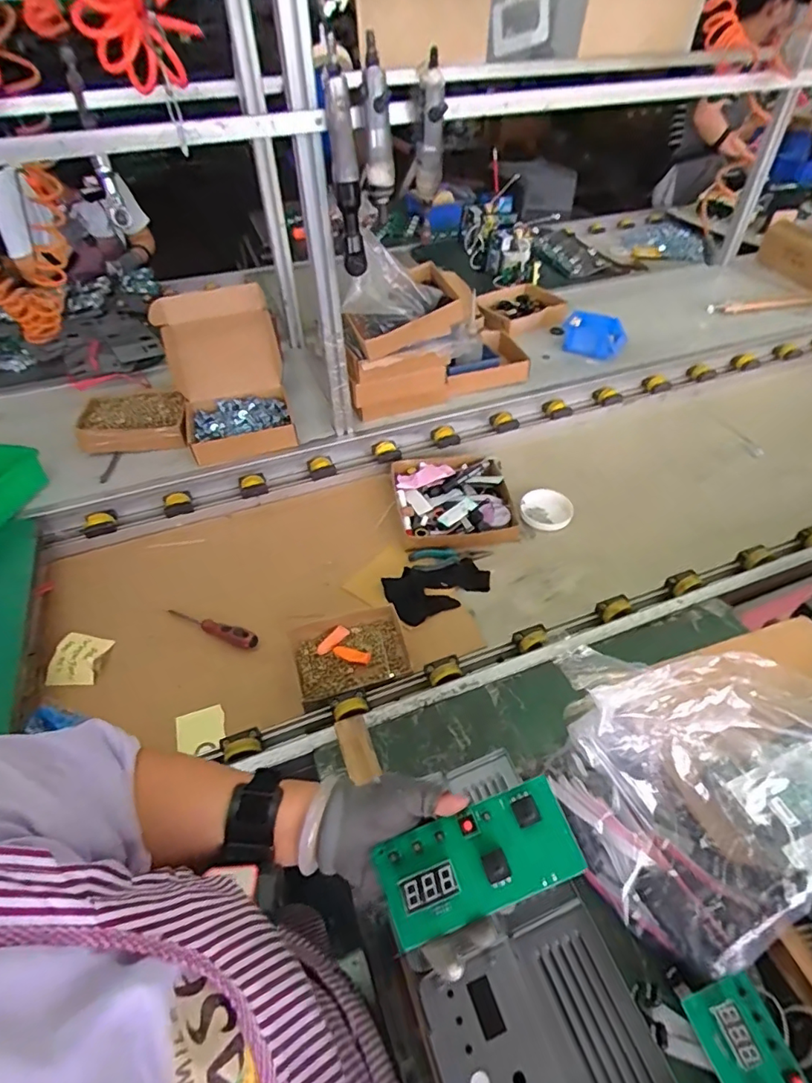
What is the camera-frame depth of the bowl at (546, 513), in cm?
104.8
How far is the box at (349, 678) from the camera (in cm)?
80.7
